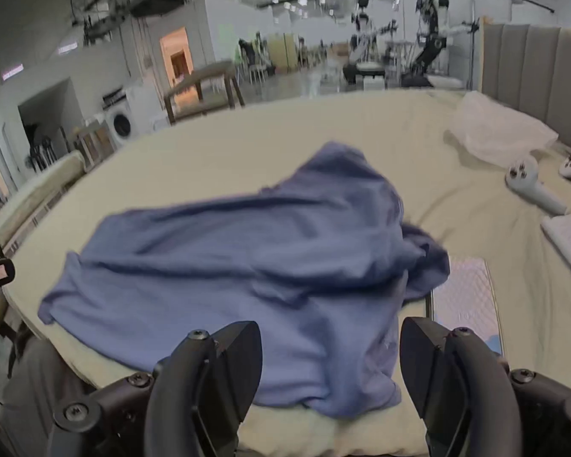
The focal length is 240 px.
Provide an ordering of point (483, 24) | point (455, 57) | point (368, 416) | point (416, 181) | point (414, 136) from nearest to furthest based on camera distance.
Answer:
1. point (368, 416)
2. point (416, 181)
3. point (414, 136)
4. point (483, 24)
5. point (455, 57)

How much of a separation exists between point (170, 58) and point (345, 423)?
29.621 ft

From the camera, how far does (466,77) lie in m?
2.286

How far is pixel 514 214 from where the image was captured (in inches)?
9.55

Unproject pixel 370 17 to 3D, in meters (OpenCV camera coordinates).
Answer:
(1.157, -3.335, 2.672)

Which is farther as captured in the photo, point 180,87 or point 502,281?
point 180,87

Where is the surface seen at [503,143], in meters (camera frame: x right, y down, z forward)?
(0.419, -0.167, 0.319)

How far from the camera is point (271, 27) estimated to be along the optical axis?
216.29 inches

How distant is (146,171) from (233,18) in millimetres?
7835

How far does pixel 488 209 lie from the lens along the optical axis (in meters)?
0.265

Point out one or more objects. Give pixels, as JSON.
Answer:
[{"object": "clear plastic bag", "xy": [496, 130]}, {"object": "shirt", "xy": [261, 274]}]

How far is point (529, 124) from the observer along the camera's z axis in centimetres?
31.3

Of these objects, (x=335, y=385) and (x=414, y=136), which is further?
(x=414, y=136)

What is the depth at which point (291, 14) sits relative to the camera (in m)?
5.097

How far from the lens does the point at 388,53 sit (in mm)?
3148

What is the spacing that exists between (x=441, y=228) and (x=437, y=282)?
0.302 ft

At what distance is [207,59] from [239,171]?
25.139 feet

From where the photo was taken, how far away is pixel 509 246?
212 mm
